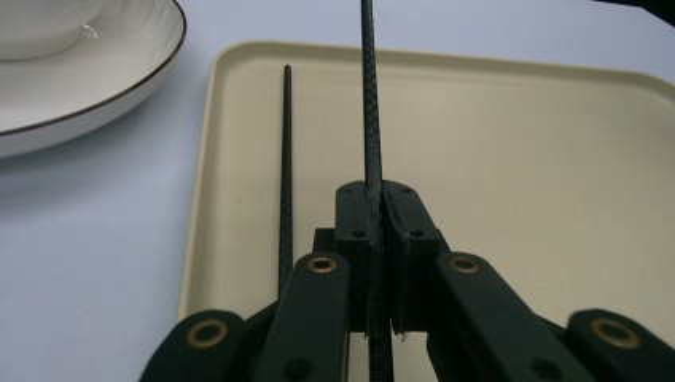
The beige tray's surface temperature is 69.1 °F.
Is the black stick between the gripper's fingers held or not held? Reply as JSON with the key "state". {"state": "held"}
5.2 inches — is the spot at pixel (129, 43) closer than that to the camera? no
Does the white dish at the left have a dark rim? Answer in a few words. Yes, it does.
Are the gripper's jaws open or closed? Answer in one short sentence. The gripper is closed around a thin black stick.
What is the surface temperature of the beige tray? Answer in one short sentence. The beige tray's surface temperature is 69.1 °F.
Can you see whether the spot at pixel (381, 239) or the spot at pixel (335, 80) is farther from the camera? spot at pixel (335, 80)
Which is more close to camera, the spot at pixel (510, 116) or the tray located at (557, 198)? tray located at (557, 198)
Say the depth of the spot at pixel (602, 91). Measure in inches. 11.3
